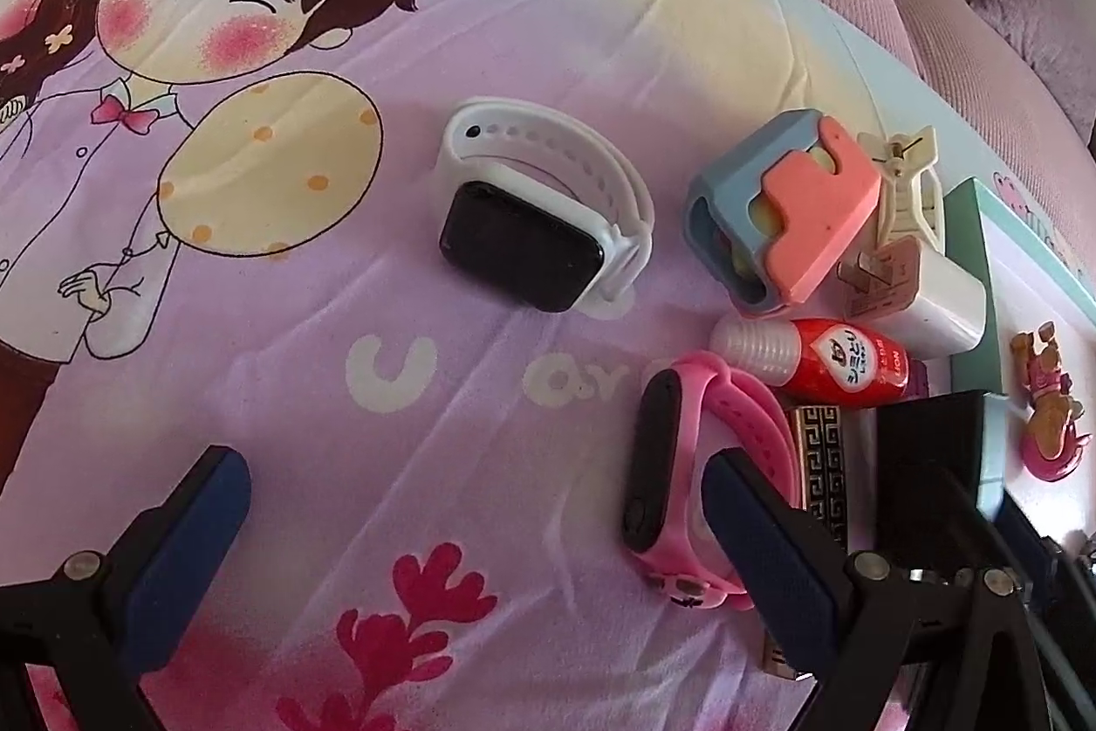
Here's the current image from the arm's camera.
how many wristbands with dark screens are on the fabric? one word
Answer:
Two
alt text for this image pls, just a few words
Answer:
Gripper over small items on cartoon-print fabric
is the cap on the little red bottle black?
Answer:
No, the cap is a translucent whitish colour.
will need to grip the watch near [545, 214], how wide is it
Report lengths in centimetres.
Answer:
5.4 cm.
